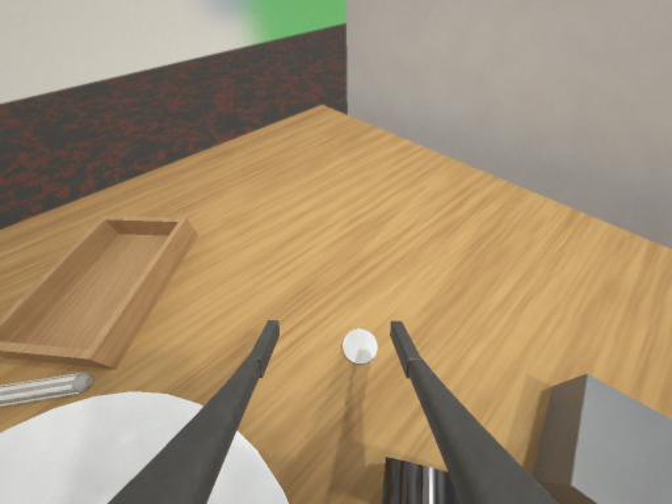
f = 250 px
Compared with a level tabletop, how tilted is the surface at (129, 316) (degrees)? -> 89
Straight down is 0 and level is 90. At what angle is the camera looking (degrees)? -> 40
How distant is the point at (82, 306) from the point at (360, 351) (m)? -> 0.217
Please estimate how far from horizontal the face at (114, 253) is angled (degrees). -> 0
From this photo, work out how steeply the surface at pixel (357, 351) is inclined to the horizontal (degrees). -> 0
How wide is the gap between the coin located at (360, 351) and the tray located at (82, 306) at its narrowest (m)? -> 0.149
